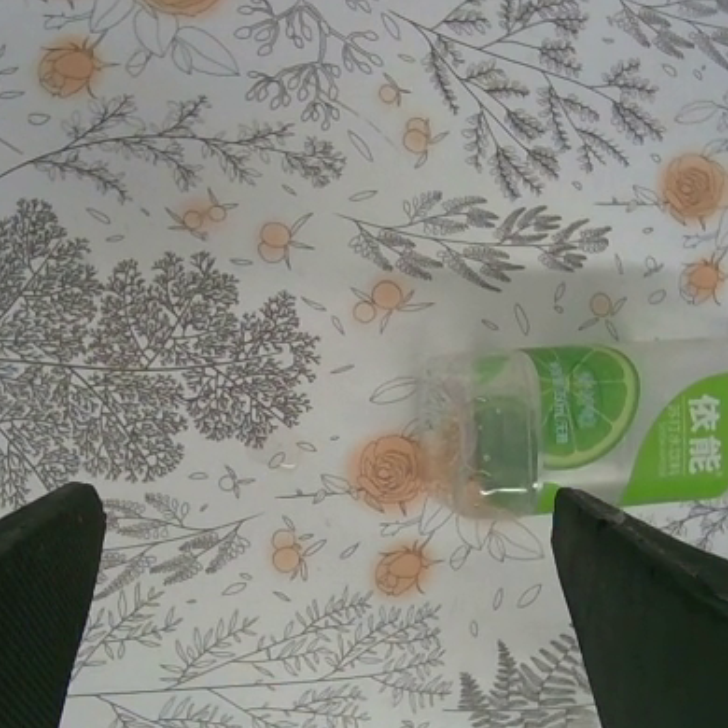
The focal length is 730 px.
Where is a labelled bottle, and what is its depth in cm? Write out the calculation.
Location: (646, 420)
Opposite edges: (632, 343), (645, 503)
Apparent size = sqrt((645 - 632)^2 + (503 - 343)^2) = 161 px
Physical size: about 5.4 cm
Distance from the camera = focal length * physical size / apparent size = 730 * 5.4 / 161 = 24.5 cm
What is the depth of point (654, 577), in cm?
10.0
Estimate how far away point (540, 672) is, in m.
0.298
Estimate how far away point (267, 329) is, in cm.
27.3
